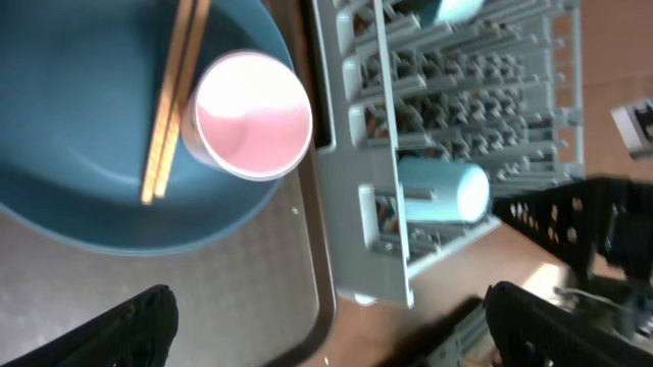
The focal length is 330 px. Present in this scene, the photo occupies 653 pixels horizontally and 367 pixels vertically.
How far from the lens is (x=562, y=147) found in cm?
58.8

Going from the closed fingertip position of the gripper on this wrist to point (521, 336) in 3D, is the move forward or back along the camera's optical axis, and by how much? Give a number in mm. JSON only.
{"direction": "back", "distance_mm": 21}

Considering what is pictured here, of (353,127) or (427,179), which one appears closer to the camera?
(353,127)

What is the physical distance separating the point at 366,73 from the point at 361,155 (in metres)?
0.07

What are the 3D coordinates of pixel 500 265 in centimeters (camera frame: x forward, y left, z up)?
(61.6, -32.0, -15.2)

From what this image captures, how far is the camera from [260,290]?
306 mm

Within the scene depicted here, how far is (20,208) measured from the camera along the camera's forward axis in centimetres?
16.8

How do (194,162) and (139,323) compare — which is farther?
(194,162)

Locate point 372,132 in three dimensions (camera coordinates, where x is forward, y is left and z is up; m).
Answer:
(0.291, -0.038, 0.046)

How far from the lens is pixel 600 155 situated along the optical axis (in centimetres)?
66.3

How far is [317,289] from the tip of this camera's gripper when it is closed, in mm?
262

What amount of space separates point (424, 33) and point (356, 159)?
16.6 cm

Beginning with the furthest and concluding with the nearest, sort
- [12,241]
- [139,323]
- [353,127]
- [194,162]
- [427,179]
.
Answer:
[427,179] → [353,127] → [194,162] → [12,241] → [139,323]

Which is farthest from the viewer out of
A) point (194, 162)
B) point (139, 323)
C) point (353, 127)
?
point (353, 127)

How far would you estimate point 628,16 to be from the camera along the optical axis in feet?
1.94

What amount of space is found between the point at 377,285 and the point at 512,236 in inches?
18.10

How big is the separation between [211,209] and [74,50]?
13.5cm

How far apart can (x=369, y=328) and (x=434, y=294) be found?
13.4 cm

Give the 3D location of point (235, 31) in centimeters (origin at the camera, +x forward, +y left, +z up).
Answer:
(26.1, 7.4, 12.1)

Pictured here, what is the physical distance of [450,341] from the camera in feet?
1.53

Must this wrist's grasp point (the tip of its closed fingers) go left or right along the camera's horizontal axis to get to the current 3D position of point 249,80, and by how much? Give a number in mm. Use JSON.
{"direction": "left", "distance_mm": 51}

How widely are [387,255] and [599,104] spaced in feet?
2.09

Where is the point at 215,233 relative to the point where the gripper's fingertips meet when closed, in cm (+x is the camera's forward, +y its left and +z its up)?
(13.3, 7.7, -0.1)

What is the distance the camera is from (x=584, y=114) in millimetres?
669

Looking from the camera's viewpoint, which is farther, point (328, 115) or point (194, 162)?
point (328, 115)

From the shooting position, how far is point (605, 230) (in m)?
0.20

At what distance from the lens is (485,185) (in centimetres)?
33.9
